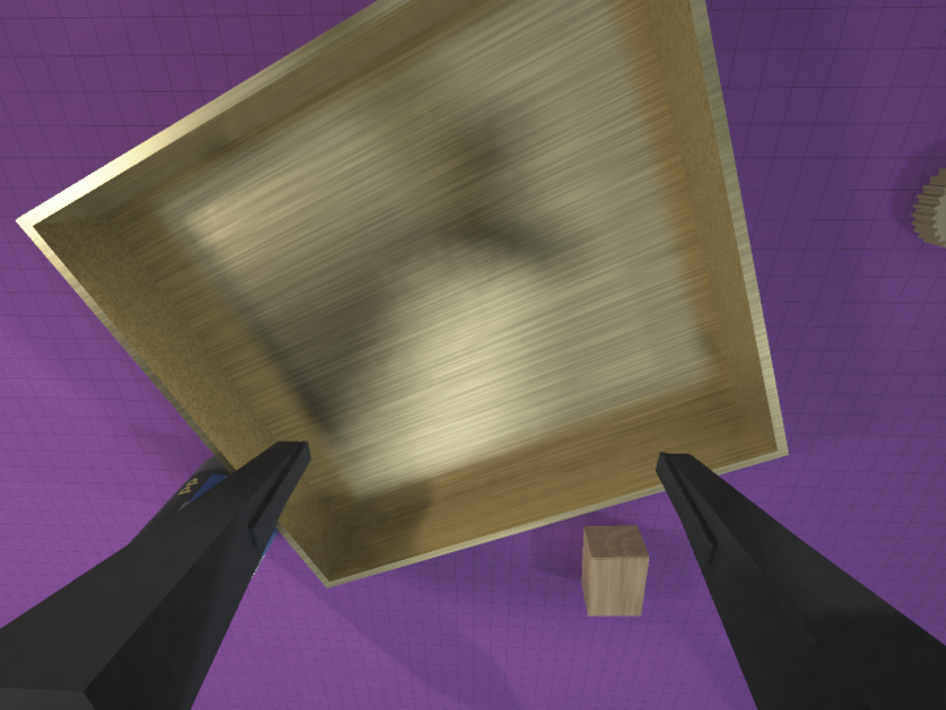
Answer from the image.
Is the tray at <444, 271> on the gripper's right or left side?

left

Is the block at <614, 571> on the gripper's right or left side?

right

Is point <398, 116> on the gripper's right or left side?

left

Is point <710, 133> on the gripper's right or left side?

right

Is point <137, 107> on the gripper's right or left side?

left

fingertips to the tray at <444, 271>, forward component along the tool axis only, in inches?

4.4

